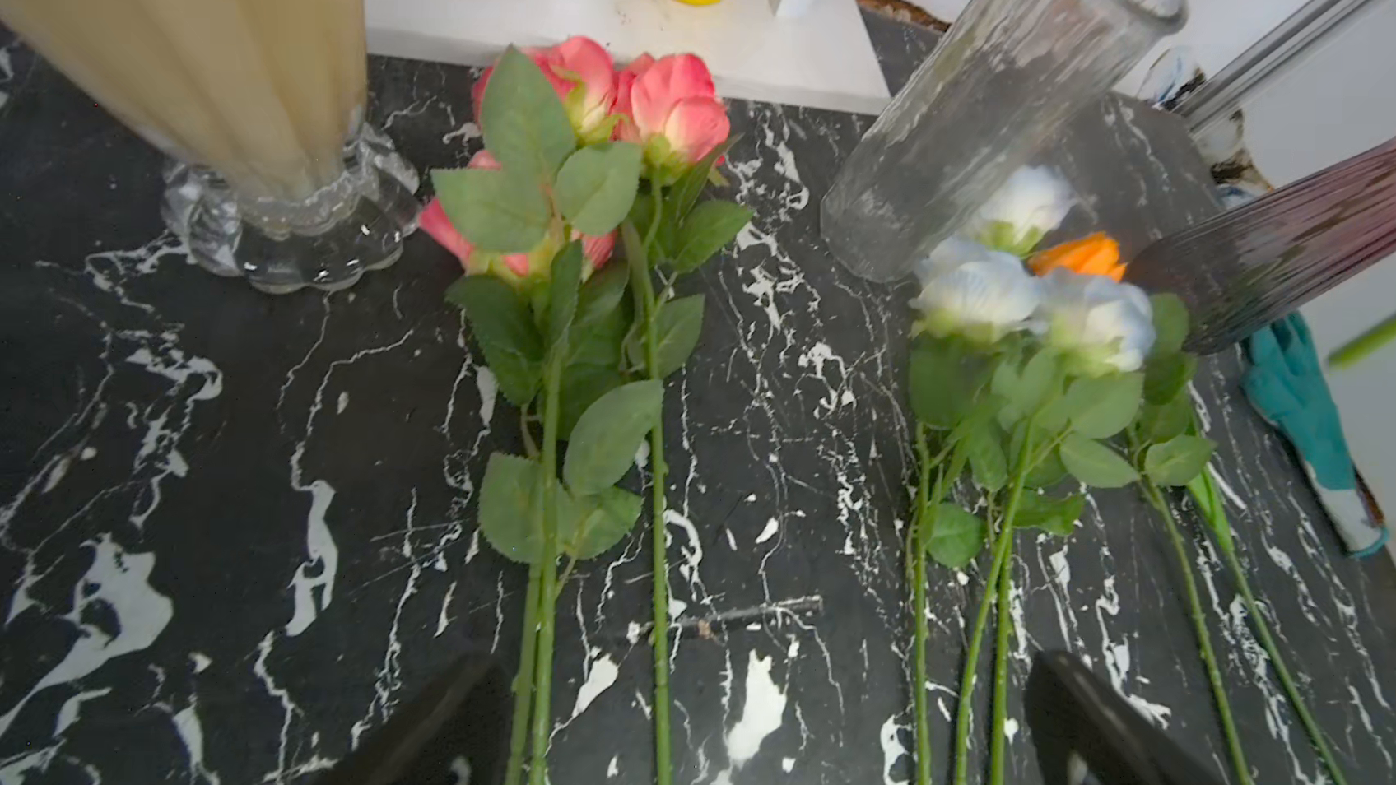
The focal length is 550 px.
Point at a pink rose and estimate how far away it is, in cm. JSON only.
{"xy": [666, 97], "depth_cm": 29.4}
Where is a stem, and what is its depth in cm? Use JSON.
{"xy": [1203, 635], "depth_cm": 37.3}
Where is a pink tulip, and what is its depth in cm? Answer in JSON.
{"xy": [512, 265], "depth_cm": 25.0}
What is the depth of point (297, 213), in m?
0.227
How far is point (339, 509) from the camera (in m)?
0.218
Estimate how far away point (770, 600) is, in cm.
27.3
